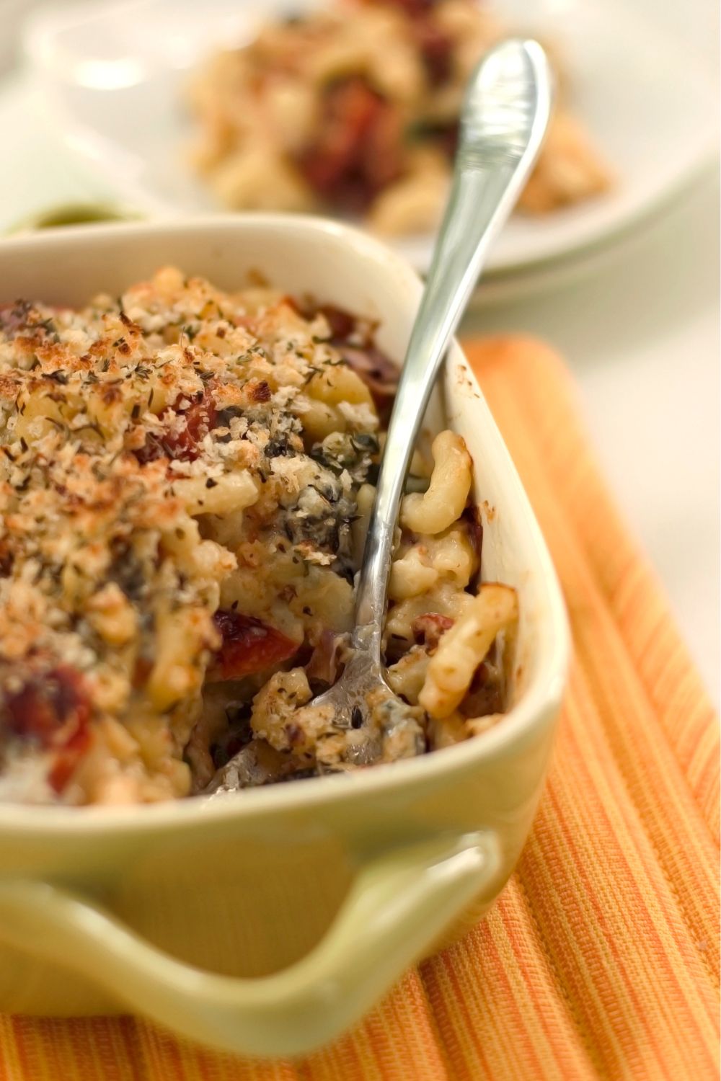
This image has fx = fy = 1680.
The width across the chopped red tomato piece located at (249, 646) works out to 0.012 meters.
The distance between the lens and the chopped red tomato piece located at (249, 646) is 0.328 meters.
